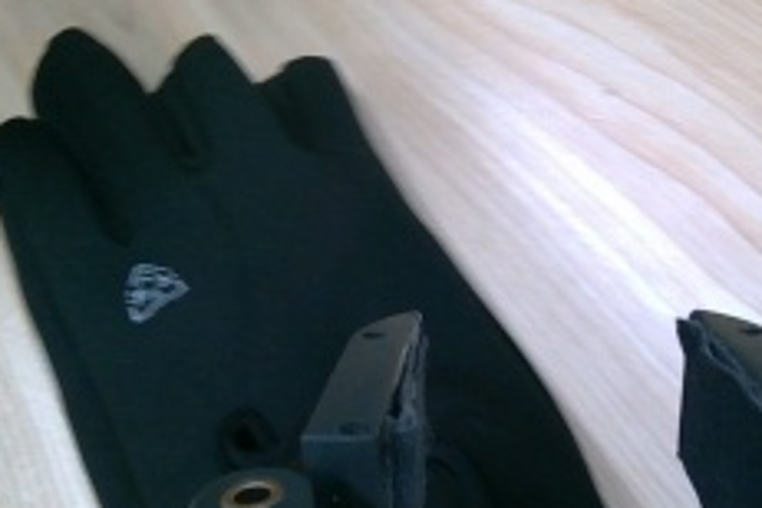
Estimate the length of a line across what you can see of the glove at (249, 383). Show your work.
Actual size ≈ 10.2 cm
Opposite edges: (88, 465), (459, 279)
Size in pixels = √((459 - 88)² + (465 - 279)²) = 415 px
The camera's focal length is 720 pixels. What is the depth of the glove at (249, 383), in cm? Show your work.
Distance from the camera = focal length × actual size / size in pixels = 720 × 10.2 / 415 = 17.7 cm
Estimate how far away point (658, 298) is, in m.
0.191
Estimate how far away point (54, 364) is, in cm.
18.5
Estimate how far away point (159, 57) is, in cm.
24.6
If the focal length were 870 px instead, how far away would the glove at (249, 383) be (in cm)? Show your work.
Distance from the camera = focal length × actual size / size in pixels = 870 × 10.2 / 415 = 21.4 cm
